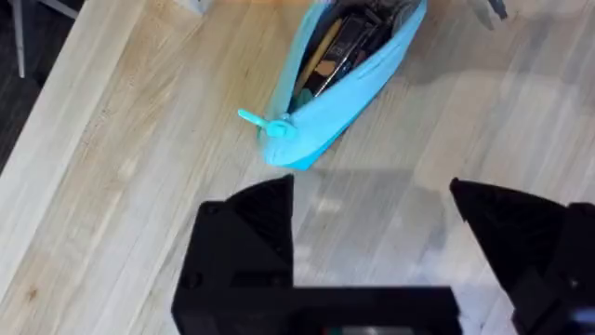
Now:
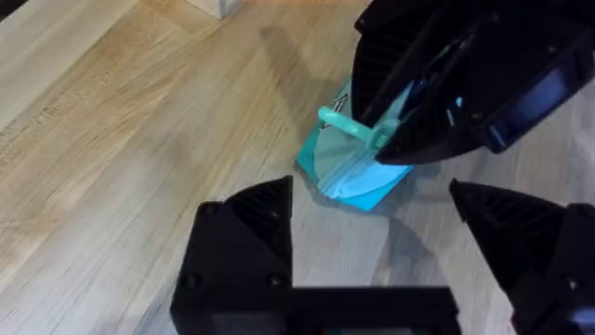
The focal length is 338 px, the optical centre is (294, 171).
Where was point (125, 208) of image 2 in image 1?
[159, 174]
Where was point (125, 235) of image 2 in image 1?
[161, 190]
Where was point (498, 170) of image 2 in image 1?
[416, 131]
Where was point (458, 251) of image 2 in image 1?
[369, 195]
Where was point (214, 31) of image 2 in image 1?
[198, 28]
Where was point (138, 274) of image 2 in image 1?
[171, 211]
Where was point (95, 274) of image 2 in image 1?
[150, 212]
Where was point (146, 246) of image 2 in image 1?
[173, 196]
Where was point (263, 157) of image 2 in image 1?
[237, 134]
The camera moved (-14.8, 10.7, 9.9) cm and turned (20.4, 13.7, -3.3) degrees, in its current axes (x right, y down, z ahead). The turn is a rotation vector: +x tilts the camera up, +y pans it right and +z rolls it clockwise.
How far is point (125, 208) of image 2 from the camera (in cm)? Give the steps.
Match in image 1: (159, 174)
Lens distortion: small
Without the rotation = (159, 174) rotated by (-20.4, -13.7, 3.3) degrees = (34, 298)
Parallax in x = 34 - 125 = -91 px
Pixels from centre = 34 - 294 = -260 px
Depth = (focal length * move right - pixels from centre * move ahead) / parallax = (338 * (-14.8) - (-260) * 9.9) / (-91) = (-5002.4 - (-2574)) / (-91) = -2428.4 / (-91) = 26.7 cm
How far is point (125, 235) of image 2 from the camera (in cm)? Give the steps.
Match in image 1: (161, 190)
Lens distortion: small
Without the rotation = (161, 190) rotated by (-20.4, -13.7, 3.3) degrees = (31, 319)
Parallax in x = 31 - 125 = -94 px
Pixels from centre = 31 - 294 = -263 px
Depth = (focal length * move right - pixels from centre * move ahead) / parallax = (338 * (-14.8) - (-263) * 9.9) / (-94) = (-5002.4 - (-2603.7)) / (-94) = -2398.7 / (-94) = 25.5 cm
